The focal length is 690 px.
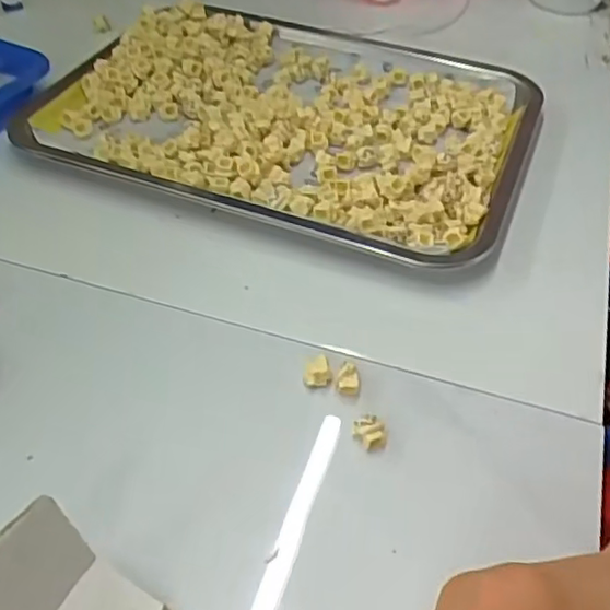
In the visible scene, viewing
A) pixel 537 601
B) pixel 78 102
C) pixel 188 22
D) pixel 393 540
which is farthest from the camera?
pixel 188 22

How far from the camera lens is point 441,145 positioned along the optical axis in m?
0.517

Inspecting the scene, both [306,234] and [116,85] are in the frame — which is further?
[116,85]

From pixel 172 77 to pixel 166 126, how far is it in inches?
2.02

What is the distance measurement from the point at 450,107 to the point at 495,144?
0.058 m

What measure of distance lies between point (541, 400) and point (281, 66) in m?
0.370

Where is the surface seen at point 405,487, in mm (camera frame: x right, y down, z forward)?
(48, 87, 331)

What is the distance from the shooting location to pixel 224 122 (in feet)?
1.637

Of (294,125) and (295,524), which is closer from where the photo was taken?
(295,524)

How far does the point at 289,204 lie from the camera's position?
17.44 inches

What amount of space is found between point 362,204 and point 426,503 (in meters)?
0.197

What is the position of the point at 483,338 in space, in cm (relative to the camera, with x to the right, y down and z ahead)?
(10.1, 1.9, 39.0)

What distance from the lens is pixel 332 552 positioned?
0.308m

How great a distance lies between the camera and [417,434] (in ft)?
1.146

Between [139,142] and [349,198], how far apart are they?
16.0 cm

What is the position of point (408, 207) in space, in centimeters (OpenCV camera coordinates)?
(6.4, -6.1, 43.1)

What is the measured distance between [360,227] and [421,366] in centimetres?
9.8

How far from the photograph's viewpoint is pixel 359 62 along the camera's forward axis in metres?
0.597

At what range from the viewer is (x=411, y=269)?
422 mm

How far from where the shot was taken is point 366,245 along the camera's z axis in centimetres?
41.9

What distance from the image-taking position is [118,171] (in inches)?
18.49

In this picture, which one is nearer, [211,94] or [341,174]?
[341,174]

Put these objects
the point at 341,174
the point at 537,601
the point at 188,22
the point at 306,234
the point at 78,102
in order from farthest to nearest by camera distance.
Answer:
the point at 188,22 > the point at 78,102 > the point at 341,174 > the point at 306,234 > the point at 537,601
